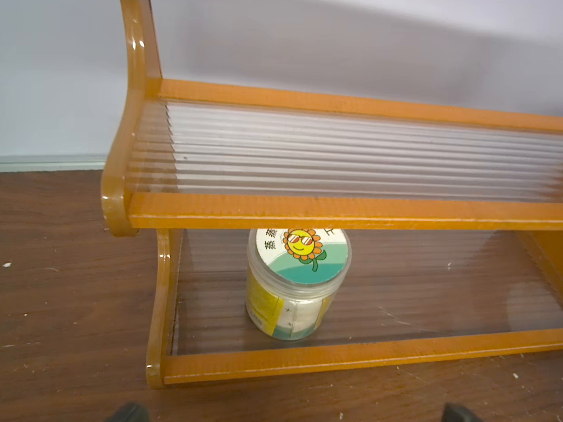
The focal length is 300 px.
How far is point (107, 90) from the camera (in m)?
0.371
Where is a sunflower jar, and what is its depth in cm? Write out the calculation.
Location: (297, 258)
Opposite edges: (246, 284), (340, 284)
Span in the image = 340 - 246 = 94 px
True span ≈ 7.7 cm
Depth = focal length × true span / span in the image = 300 × 7.7 / 94 = 24.6 cm
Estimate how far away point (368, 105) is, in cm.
27.8
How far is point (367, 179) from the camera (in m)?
0.219
